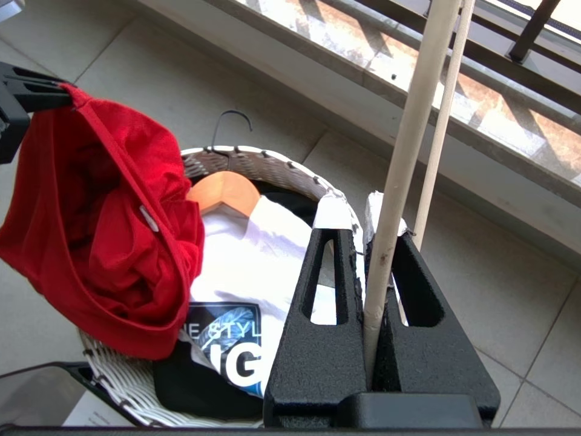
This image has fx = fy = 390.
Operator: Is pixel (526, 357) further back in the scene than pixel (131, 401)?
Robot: yes
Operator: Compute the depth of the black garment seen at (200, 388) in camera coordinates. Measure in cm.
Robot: 46.8 centimeters
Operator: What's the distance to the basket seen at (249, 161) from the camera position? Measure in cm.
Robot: 53.3 centimeters
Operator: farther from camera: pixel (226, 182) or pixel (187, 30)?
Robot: pixel (187, 30)
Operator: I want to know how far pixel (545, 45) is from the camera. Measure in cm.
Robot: 50.5 centimeters
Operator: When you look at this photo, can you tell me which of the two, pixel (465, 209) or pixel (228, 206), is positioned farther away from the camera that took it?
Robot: pixel (465, 209)
